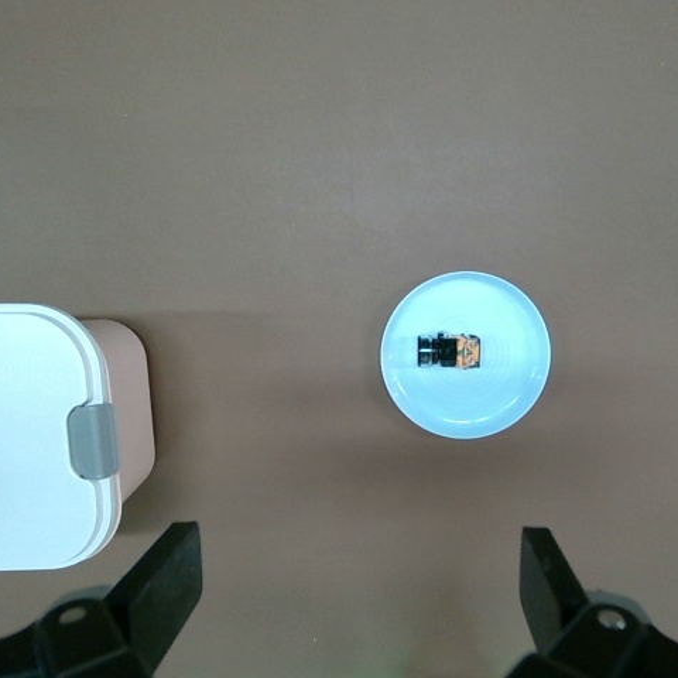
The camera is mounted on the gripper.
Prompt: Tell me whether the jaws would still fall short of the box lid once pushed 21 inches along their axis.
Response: no

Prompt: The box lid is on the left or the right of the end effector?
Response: left

